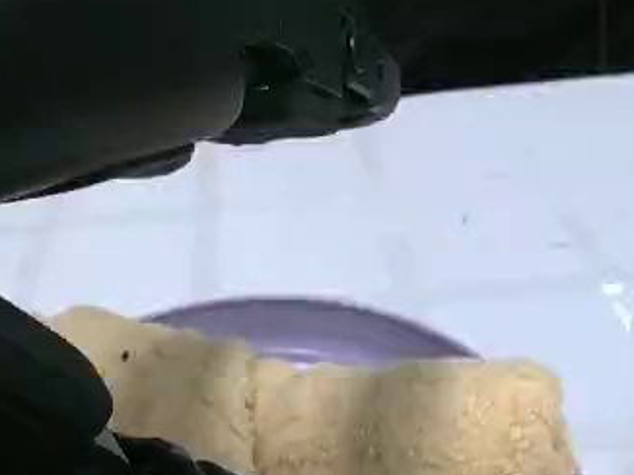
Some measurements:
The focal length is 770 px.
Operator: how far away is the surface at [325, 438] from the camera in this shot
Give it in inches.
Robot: That's 7.7in.
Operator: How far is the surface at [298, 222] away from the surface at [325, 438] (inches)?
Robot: My estimate is 8.4in.
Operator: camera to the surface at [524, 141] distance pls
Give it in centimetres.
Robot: Looks like 45.7cm.
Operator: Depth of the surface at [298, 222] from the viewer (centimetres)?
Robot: The depth is 40.0cm.
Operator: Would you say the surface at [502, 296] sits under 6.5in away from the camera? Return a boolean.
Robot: false
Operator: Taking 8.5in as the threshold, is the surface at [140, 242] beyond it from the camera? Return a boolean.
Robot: true
